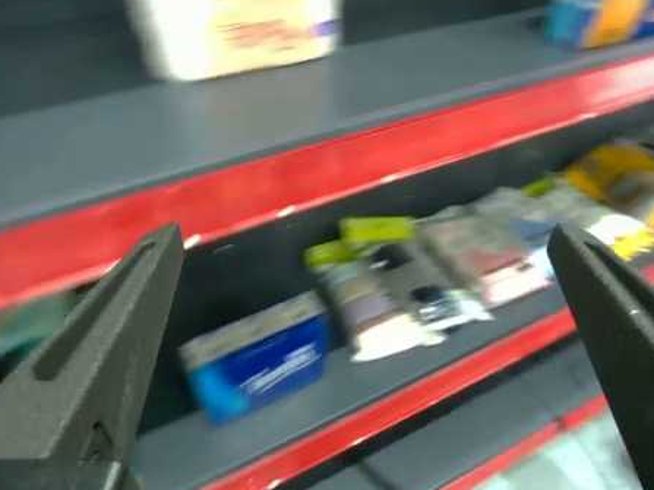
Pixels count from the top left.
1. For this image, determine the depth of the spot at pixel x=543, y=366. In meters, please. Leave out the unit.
1.087
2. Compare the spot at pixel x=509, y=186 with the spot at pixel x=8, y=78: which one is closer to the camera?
spot at pixel x=8, y=78
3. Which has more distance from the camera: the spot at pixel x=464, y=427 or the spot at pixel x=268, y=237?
spot at pixel x=464, y=427
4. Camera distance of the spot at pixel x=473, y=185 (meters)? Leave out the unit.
0.902
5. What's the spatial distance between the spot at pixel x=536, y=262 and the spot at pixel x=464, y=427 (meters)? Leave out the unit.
0.422
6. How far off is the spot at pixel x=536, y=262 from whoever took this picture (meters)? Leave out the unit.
0.760
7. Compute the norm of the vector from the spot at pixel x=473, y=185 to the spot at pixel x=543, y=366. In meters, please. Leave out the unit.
0.485
